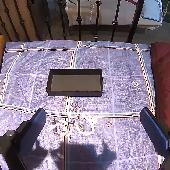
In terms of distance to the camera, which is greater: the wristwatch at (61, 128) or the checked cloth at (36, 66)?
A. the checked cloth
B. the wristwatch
A.
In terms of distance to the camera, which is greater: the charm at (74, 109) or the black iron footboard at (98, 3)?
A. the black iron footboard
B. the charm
A.
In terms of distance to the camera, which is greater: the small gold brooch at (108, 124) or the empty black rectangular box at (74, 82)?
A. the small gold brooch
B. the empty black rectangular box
B.
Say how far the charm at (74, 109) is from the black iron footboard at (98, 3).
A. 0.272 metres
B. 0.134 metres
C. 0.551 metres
C.
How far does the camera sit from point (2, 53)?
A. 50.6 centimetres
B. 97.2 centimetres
A.
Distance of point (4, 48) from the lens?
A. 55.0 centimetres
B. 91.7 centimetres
A.
